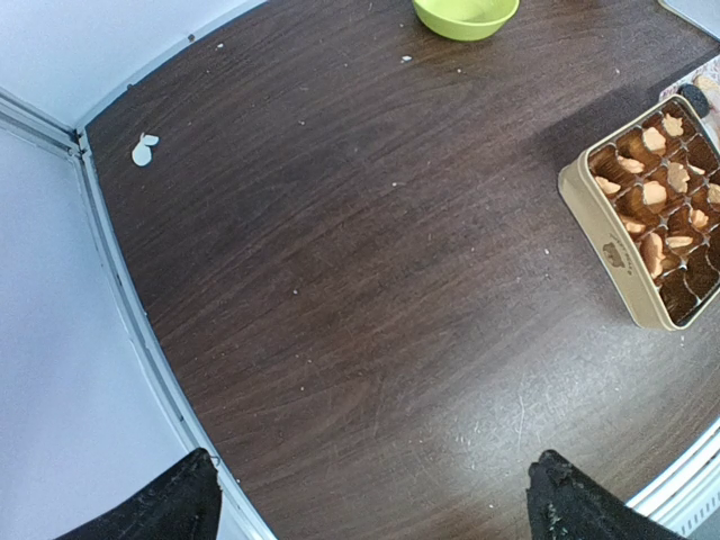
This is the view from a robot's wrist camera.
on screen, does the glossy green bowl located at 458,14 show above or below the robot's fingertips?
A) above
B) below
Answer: A
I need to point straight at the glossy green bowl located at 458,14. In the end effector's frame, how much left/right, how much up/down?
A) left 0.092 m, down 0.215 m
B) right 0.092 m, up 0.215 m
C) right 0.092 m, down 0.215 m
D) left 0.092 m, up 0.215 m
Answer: B
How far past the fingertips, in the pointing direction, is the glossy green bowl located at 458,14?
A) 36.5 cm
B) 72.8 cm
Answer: A
